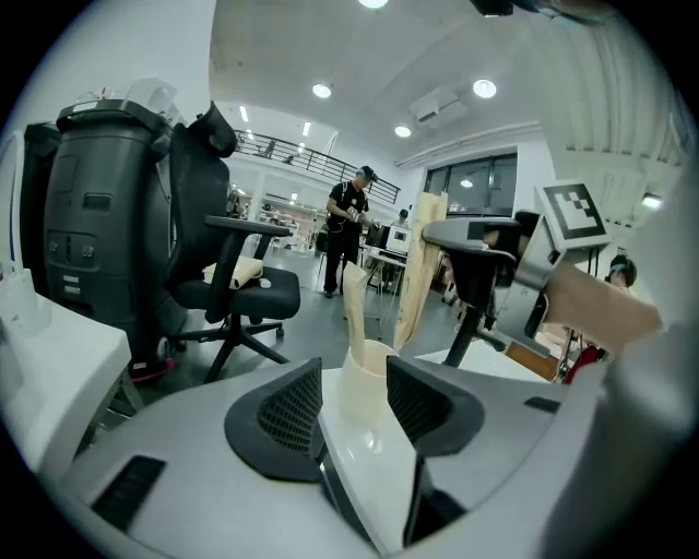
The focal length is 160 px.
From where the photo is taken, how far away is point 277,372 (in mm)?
65

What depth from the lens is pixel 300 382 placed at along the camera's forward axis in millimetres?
67

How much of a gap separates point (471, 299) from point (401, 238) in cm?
296.9

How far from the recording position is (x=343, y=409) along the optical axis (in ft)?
0.684

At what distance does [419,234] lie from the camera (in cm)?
18.8

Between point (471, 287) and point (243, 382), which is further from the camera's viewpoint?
point (471, 287)

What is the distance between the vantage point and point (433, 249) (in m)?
0.186

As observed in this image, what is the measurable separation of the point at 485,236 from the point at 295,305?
2.094 ft

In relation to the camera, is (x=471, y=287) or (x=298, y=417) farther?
(x=471, y=287)

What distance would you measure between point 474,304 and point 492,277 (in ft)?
0.113

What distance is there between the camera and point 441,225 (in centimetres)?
16.0

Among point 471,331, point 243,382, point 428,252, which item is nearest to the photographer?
point 243,382

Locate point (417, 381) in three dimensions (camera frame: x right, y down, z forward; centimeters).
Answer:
(2.9, 4.6, 6.3)

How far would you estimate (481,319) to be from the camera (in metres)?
0.288

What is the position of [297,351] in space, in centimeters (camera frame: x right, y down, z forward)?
(-35.7, 48.2, 100.7)

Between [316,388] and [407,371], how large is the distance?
5.1cm

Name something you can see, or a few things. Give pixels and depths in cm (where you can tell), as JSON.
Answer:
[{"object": "cream cup", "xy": [366, 394]}, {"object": "standing person", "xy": [351, 229], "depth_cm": 194.2}, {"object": "black office chair", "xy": [236, 289], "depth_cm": 52.8}]

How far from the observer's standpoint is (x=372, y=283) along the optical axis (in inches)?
129.16
